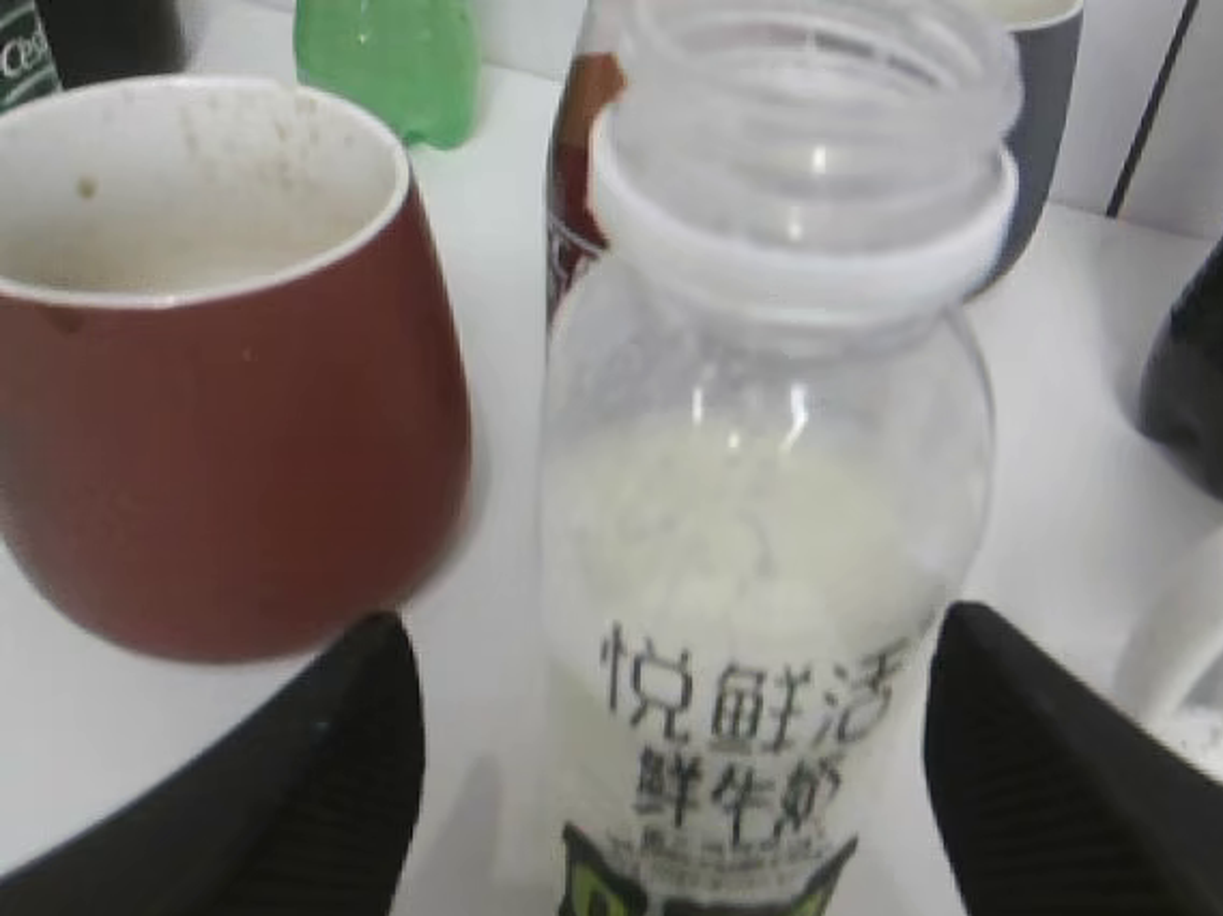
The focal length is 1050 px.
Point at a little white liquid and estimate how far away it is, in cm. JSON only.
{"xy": [742, 603], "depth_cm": 10.8}
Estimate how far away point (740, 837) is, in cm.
13.3
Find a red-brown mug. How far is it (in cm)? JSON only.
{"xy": [237, 441], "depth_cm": 16.5}
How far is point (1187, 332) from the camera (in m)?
0.256
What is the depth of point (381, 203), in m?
0.195
